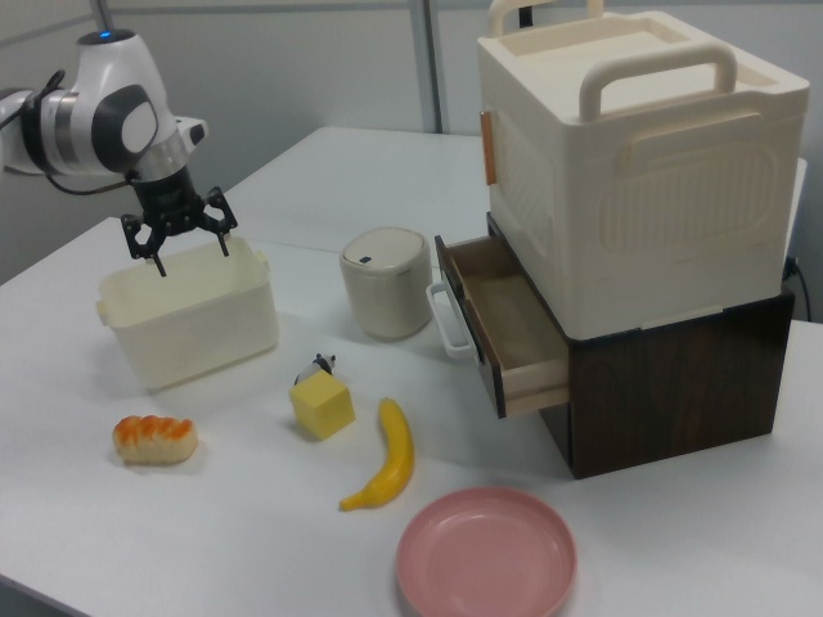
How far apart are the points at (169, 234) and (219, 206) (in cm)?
8.1
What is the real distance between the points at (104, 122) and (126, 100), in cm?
4.3
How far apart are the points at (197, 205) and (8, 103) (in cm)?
27.2
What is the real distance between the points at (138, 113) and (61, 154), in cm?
9.7
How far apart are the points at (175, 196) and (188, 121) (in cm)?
10.5
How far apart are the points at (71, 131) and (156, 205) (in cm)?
18.8
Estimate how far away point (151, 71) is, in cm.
94.3
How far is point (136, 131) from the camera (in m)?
0.901
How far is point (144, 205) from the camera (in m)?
1.046
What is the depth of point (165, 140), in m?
0.985
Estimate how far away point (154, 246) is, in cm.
109.7
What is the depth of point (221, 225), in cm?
112.5
